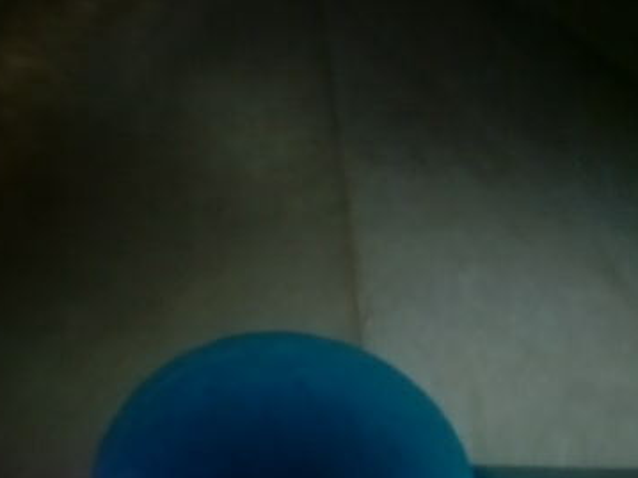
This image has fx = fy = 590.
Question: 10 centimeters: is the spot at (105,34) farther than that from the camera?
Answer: No.

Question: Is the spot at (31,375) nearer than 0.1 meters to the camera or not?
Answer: Yes.

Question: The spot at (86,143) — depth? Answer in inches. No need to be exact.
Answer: 3 inches.

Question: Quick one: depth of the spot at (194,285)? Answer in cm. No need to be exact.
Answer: 8 centimeters.

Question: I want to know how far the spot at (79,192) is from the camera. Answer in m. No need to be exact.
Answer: 0.08 meters.

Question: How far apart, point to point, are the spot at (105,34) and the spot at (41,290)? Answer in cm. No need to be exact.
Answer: 4 centimeters.

